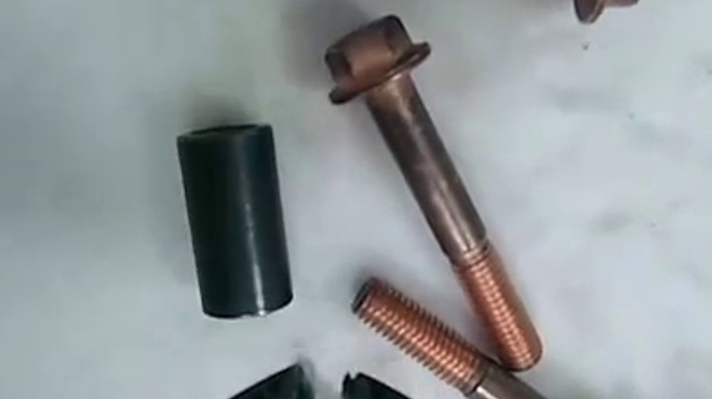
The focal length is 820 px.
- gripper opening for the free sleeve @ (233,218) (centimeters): 1.7
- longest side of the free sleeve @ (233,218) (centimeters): 3.5
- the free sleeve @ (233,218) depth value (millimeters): 148
